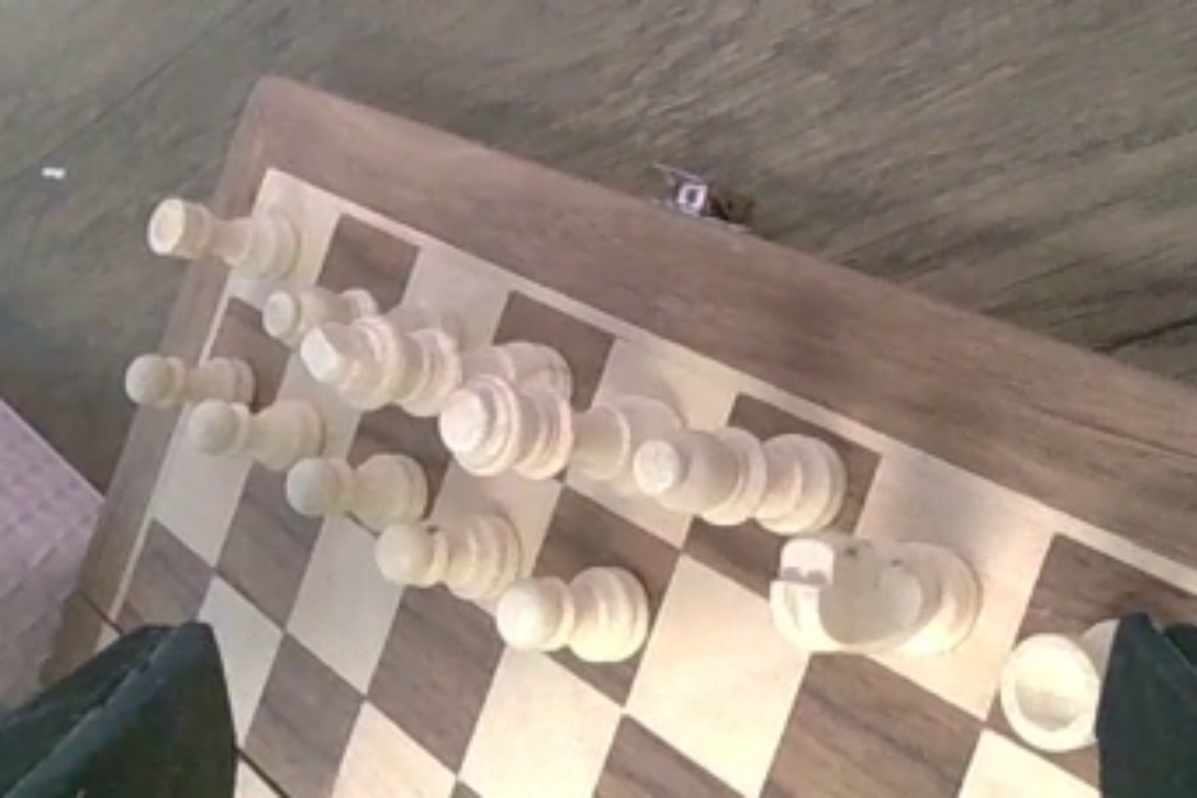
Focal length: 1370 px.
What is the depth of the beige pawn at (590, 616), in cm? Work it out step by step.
Actual size ≈ 2.7 cm
Opposite edges: (495, 616), (649, 616)
Size in pixels = 649 - 495 = 154 px
Depth = focal length × actual size / size in pixels = 1370 × 2.7 / 154 = 24.0 cm
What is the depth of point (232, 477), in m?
0.324
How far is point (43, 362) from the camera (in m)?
0.441
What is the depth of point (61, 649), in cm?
35.3
